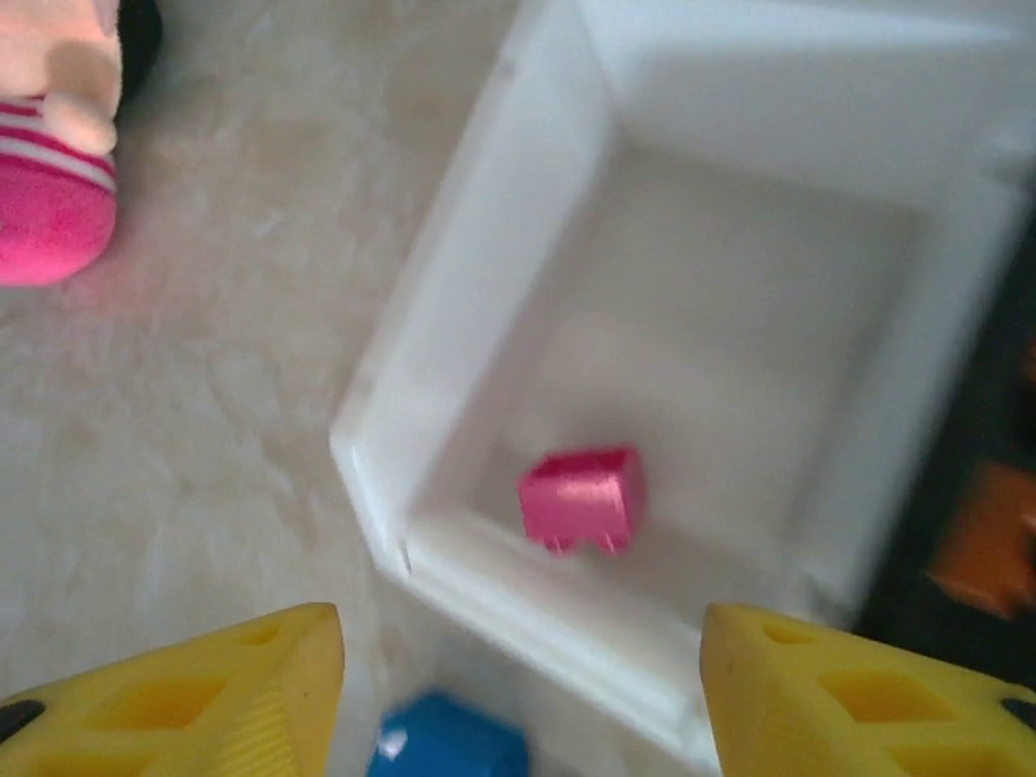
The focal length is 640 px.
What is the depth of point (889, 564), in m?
0.12
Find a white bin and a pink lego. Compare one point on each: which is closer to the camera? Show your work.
White bin: at (714, 242), depth: about 21.2 cm
Pink lego: at (580, 494), depth: about 18.1 cm
Comparison: 18.1 < 21.2
Closer to the camera: pink lego
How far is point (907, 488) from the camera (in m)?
0.12
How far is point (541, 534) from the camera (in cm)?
18.6
